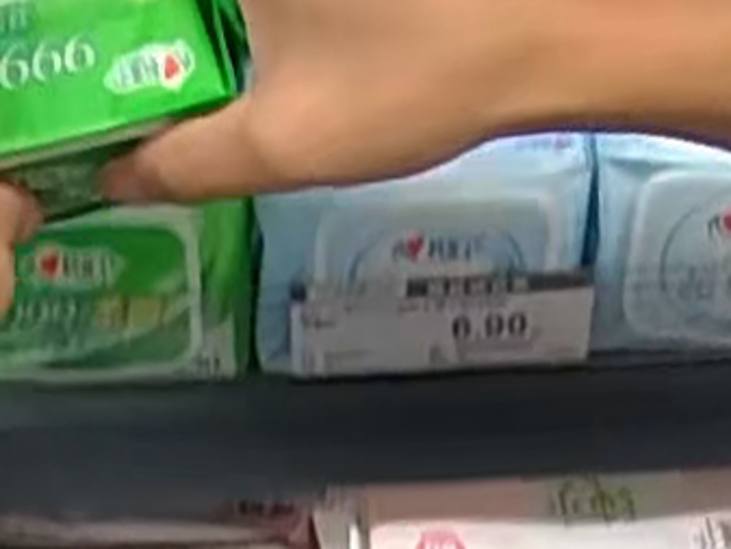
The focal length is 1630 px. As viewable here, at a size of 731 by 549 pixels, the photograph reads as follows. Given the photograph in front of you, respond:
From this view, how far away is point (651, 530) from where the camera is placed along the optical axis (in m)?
0.601

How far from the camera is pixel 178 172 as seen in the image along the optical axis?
39.0 centimetres

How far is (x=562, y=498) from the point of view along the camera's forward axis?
0.601 metres

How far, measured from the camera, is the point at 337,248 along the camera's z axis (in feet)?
1.711

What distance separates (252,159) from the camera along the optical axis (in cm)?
38.0

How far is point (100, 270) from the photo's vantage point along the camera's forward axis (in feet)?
1.688

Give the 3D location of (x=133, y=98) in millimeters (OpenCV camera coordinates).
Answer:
(-55, -41, 385)

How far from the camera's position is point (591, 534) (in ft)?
1.962

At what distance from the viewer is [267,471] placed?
0.556 metres

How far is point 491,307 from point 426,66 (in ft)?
0.552

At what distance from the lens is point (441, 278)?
530 millimetres

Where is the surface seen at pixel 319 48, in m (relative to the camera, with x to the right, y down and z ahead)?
(-0.011, -0.052, 0.378)

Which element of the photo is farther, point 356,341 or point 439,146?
point 356,341

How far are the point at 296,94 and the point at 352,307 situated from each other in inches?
6.19

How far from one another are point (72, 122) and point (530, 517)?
278 millimetres

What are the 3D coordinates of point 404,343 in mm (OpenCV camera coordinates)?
(13, 23, 543)

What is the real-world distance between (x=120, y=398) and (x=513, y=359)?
5.23 inches

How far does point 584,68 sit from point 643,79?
0.014 meters

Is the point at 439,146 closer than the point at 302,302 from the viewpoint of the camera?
Yes
